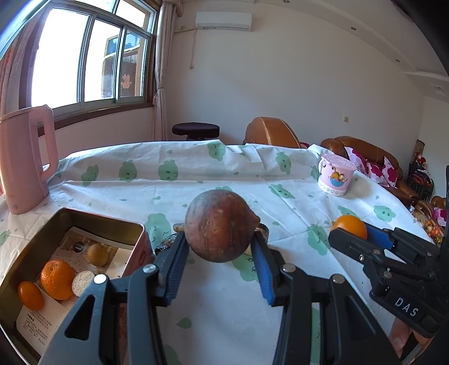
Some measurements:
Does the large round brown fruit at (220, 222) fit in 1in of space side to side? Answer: no
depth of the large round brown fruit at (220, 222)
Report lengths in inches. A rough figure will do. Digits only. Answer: 4
